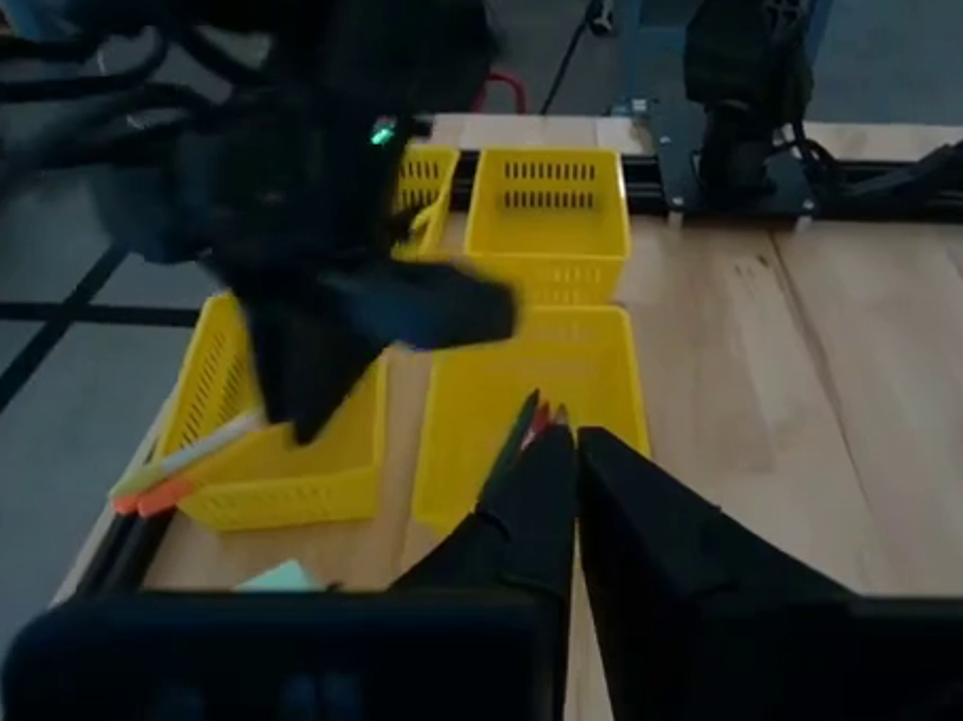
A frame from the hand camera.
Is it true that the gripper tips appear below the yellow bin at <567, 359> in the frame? yes
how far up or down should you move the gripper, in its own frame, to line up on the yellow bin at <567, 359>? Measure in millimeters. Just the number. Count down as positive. 101
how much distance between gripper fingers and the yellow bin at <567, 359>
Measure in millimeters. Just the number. 324
